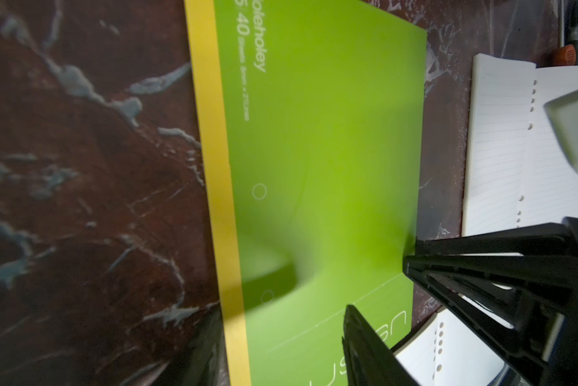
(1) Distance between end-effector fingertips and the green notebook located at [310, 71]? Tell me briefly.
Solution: 10.7 centimetres in a straight line.
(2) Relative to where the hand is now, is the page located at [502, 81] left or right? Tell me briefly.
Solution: Right, no doubt.
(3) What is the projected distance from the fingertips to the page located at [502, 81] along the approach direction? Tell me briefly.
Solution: Something like 17.6 centimetres.
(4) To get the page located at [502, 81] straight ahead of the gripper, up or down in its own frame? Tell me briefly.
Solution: Move up.
